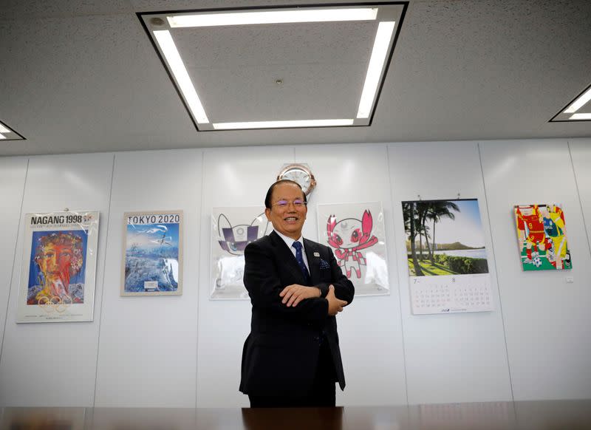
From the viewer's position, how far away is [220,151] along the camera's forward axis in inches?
155

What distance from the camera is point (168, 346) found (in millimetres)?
3502

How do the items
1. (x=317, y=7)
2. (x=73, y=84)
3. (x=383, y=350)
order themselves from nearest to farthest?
1. (x=317, y=7)
2. (x=73, y=84)
3. (x=383, y=350)

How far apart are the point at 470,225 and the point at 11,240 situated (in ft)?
15.7

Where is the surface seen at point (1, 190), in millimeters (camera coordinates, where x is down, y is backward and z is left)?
(-261, -3926, 3194)

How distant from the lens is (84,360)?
3.51 meters

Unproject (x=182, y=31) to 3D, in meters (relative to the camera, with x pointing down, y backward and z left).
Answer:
(-1.14, -2.25, 0.71)

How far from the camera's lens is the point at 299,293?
149 centimetres

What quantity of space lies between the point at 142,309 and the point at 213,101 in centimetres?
214

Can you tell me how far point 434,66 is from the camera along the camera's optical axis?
266cm

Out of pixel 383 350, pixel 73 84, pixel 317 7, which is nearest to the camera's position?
pixel 317 7

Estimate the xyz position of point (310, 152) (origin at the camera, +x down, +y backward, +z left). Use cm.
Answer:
(-67, -391, -16)

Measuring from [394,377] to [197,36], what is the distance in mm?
3268

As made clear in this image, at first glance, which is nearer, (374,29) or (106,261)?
(374,29)

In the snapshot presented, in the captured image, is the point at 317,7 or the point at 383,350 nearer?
the point at 317,7

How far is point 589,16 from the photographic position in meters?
2.19

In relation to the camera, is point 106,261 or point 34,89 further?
point 106,261

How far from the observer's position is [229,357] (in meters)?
3.46

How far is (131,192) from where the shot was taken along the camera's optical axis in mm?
3869

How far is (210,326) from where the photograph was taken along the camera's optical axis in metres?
3.53

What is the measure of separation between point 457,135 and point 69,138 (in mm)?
3996

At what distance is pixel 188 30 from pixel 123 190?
7.22 ft

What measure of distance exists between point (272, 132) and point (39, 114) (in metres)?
2.05
